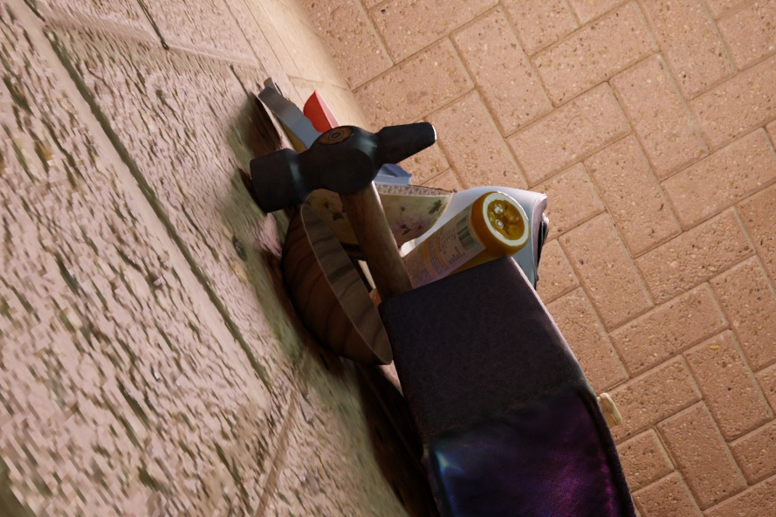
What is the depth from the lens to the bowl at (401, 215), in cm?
68.3
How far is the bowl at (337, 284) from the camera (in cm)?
52.8
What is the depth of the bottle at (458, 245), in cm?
69.4
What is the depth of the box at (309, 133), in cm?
72.4
